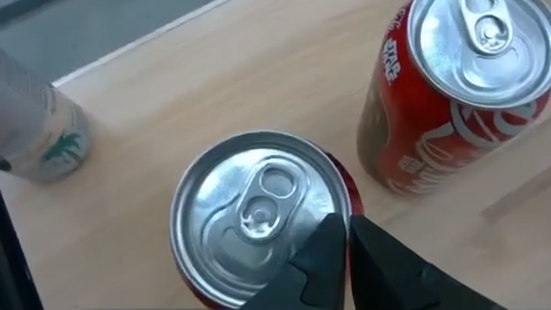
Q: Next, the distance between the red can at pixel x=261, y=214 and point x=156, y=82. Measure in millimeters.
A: 191mm
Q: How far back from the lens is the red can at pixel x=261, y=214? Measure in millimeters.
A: 114mm
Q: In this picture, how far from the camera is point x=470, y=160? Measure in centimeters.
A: 15.2cm
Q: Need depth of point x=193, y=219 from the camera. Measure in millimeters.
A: 116mm
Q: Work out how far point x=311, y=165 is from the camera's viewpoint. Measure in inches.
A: 4.7in
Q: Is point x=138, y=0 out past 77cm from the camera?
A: yes
